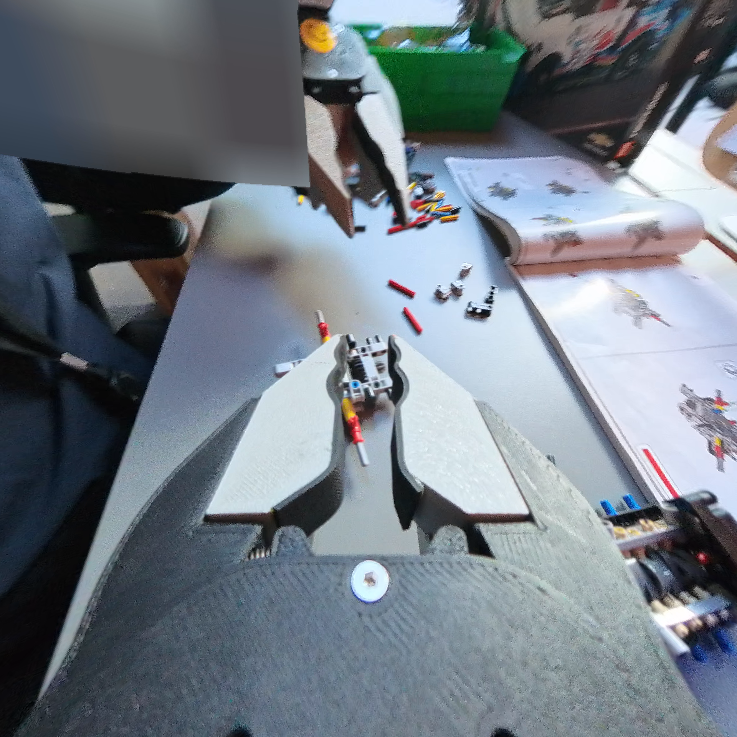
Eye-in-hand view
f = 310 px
**How far does the camera sit from the spot at <278, 265>, in cm?**
32.5

**Determine whether the spot at <626, 230> is positioned at a distance of less than 80 centimeters from the camera.**
yep

**What's the depth to the spot at <268, 386>, in cm?**
23.8

**Which is farther away in this picture, the spot at <676, 119> or the spot at <172, 430>?**
spot at <676, 119>

**Is the camera closer to the spot at <334, 453> than to the spot at <506, 137>?**
yep

**Length of the straight line joining the spot at <278, 265> and the spot at <172, 430>, in cm?**
19.2

